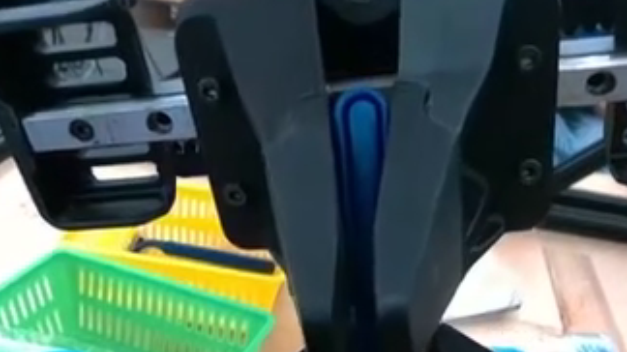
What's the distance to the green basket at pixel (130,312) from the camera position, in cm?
The camera is 38.7 centimetres from the green basket at pixel (130,312).
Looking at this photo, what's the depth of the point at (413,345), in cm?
It's about 7.9 centimetres away.
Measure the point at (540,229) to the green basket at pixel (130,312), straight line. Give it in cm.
approx 41.0 centimetres
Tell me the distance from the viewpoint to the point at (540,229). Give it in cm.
61.3 centimetres.
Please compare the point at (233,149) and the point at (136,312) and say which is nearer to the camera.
The point at (233,149).
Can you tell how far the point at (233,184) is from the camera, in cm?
Somewhere near 14.2 centimetres.
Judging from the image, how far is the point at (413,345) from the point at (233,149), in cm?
About 7.1 centimetres.
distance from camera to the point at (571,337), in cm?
That's 44.6 centimetres.
